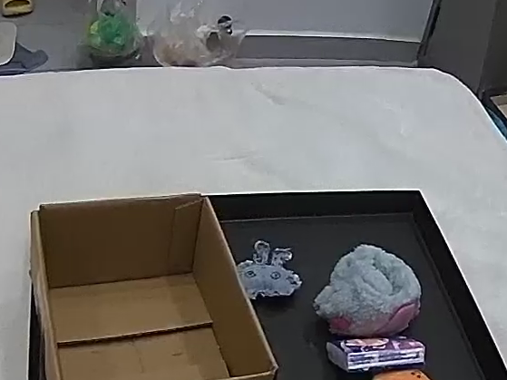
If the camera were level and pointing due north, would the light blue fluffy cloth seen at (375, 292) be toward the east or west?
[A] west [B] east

B

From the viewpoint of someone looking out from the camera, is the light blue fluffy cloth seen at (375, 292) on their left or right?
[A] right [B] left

A

